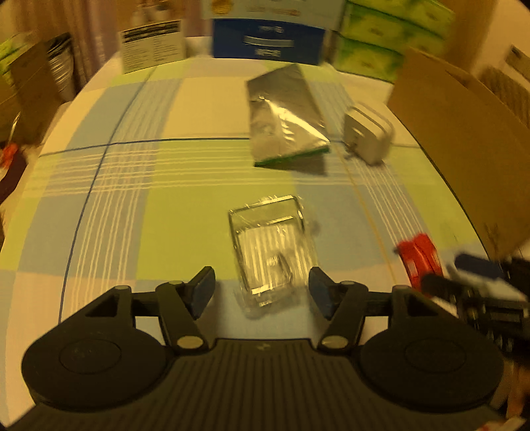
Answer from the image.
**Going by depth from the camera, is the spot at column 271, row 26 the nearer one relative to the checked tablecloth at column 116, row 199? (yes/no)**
No.

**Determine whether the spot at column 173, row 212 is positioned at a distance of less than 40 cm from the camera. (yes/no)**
Yes.

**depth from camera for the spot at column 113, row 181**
22.5 cm.

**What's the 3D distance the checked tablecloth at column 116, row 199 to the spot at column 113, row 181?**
2.7 cm.

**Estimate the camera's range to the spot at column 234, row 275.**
18.4 cm.

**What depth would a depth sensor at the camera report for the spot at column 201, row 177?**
24.0 cm.

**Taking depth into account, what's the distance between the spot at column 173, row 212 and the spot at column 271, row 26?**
40.2 cm.

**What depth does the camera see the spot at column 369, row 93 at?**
40.6 cm.

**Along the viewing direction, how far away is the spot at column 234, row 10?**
34.0 cm.

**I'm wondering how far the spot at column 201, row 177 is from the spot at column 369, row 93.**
36.9 cm.

